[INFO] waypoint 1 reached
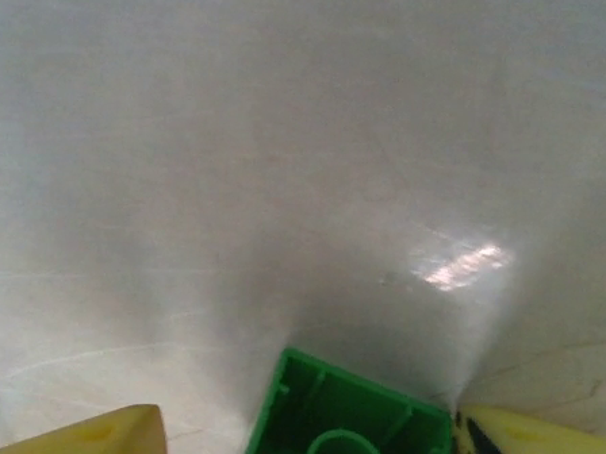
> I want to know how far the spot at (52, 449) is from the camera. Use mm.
~73 millimetres
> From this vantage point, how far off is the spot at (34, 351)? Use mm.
~111 millimetres
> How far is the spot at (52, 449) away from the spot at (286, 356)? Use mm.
~36 millimetres
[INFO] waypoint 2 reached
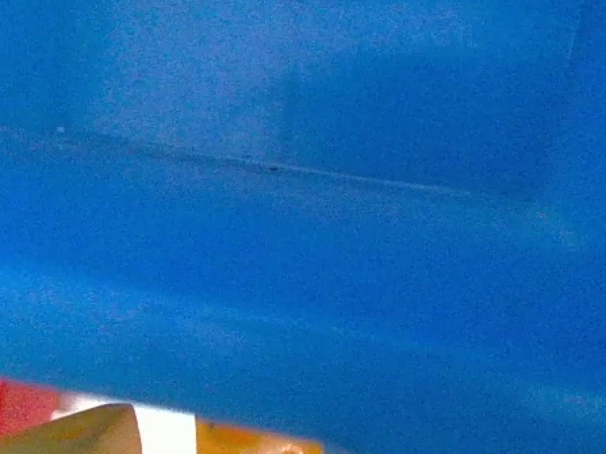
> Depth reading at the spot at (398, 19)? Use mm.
~88 millimetres
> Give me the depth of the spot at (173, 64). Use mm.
~94 millimetres
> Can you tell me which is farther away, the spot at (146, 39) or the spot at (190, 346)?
the spot at (146, 39)
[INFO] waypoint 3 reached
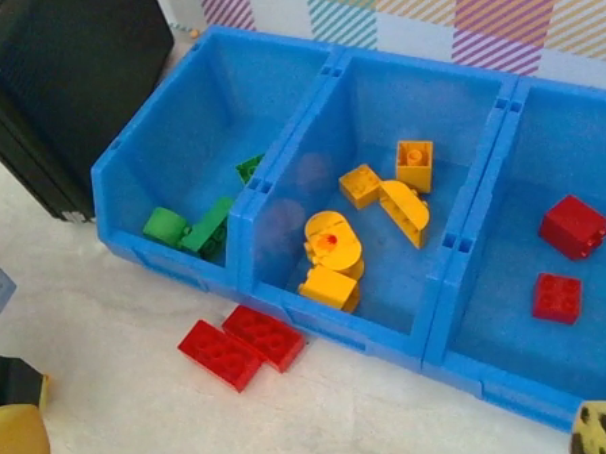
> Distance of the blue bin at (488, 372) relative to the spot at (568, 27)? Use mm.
~316 millimetres
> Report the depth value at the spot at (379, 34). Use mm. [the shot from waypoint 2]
~89 millimetres
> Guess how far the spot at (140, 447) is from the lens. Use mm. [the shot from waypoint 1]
~82 millimetres
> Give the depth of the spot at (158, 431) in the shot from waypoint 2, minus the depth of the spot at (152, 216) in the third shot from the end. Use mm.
28 millimetres
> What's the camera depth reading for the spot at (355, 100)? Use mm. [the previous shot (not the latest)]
~91 millimetres
